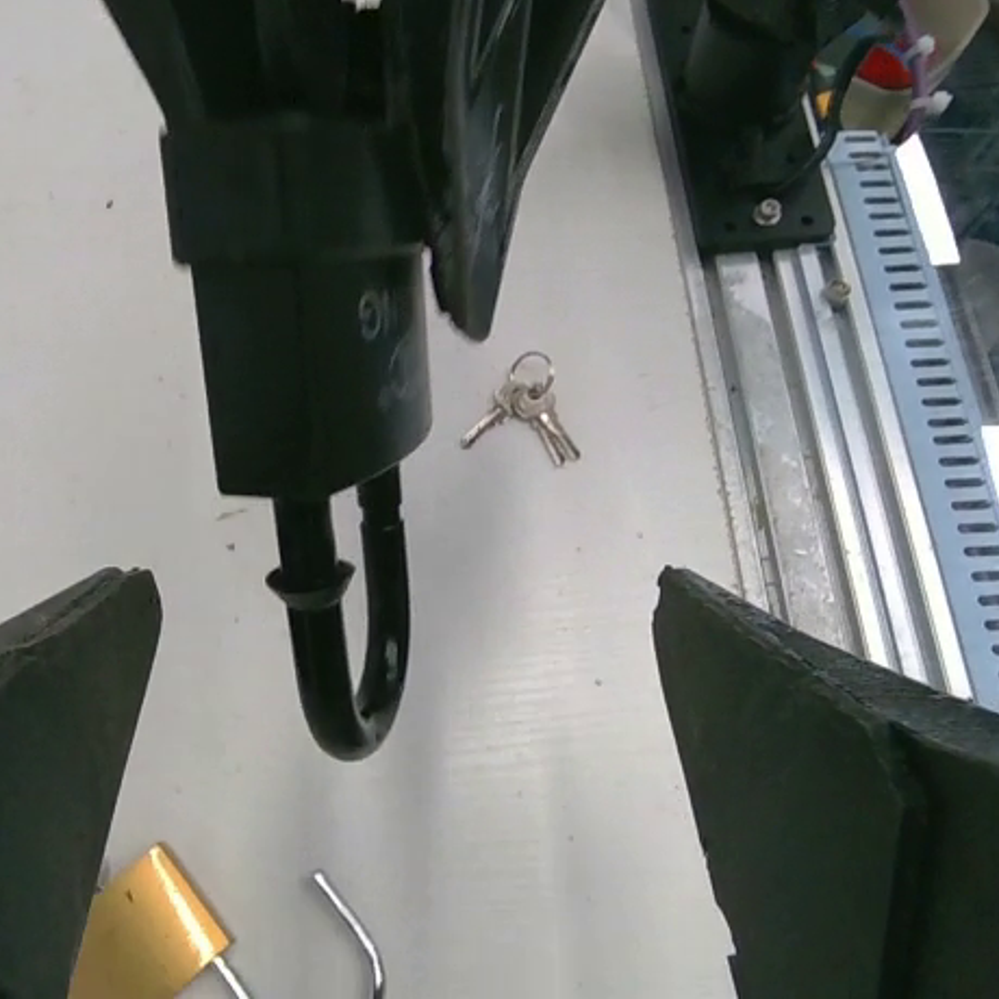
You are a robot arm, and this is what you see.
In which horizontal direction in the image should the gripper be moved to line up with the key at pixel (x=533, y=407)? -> right
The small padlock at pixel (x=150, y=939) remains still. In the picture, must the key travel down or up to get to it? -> down
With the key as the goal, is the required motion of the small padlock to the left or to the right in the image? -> right
